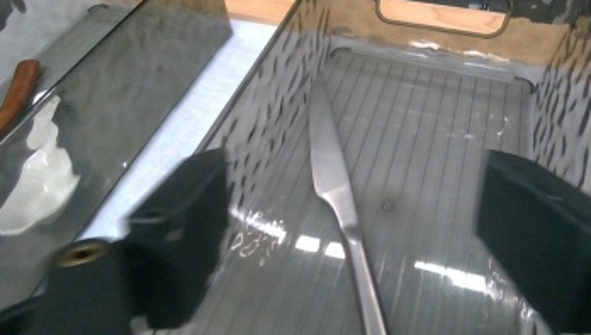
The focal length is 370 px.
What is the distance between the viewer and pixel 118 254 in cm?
6.4

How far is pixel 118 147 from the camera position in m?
0.226

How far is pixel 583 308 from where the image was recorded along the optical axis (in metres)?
0.061

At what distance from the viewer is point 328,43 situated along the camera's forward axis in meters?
0.276

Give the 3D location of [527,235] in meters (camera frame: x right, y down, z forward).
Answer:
(0.048, 0.014, 0.073)

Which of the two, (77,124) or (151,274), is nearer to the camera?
(151,274)

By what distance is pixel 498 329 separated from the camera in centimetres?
16.8

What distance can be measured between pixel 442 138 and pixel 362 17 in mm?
106

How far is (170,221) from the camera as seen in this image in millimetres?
68

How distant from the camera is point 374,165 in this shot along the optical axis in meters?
0.224

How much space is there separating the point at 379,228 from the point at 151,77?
0.167m

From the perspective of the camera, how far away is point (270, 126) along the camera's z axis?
20.9cm

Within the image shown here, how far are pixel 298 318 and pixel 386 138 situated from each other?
0.396 feet

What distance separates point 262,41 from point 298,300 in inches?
8.25

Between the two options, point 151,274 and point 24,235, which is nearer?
point 151,274

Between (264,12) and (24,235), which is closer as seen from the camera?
(24,235)

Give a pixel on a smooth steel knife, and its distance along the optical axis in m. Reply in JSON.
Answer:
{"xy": [337, 181], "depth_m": 0.220}

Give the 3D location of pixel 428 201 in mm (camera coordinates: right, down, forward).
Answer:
(76, 19, 208)
